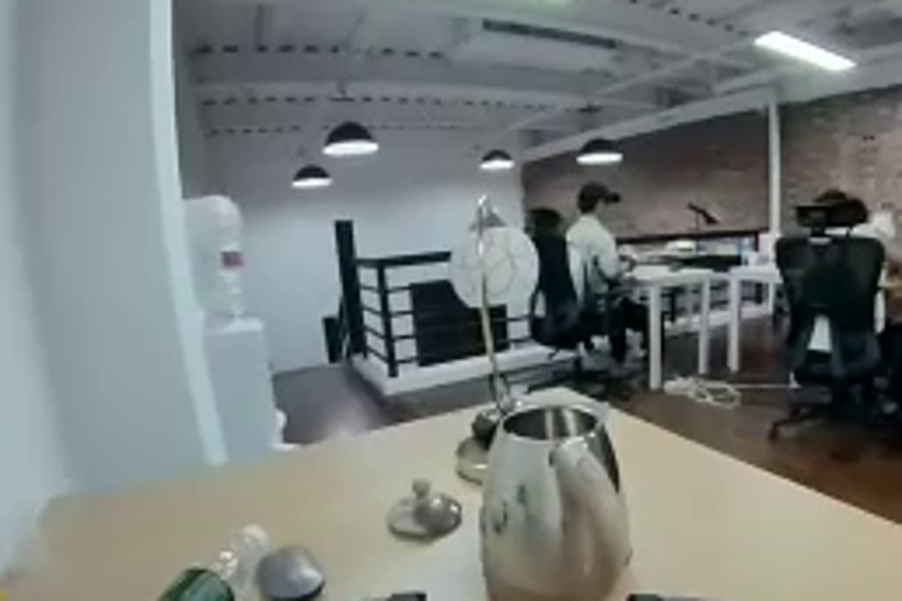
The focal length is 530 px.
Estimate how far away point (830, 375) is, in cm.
224.7
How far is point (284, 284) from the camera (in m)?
5.606
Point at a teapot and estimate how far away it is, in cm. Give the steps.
Position in the image: (547, 515)
Opposite edges: (480, 506), (627, 506)
Size in pixels = 627 − 480 = 147 px
Physical size ≈ 13.7 cm
Distance = focal length × physical size / size in pixels = 530 × 13.7 / 147 = 49.4 cm
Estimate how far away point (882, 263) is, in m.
2.061
